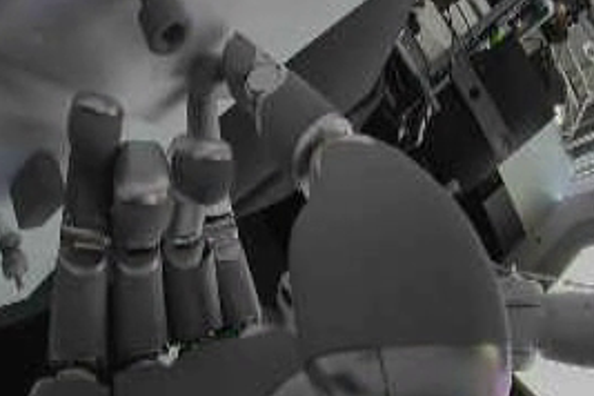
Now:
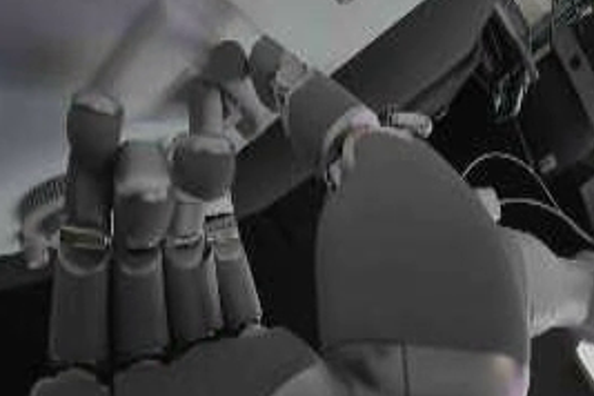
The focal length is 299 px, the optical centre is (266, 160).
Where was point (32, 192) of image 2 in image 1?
out of view
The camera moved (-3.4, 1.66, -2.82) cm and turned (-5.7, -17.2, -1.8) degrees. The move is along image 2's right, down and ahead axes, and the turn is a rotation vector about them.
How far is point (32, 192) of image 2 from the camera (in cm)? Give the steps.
Same point in image 1: out of view, so can't triangulate
Estimated depth ≈ 13.7 cm
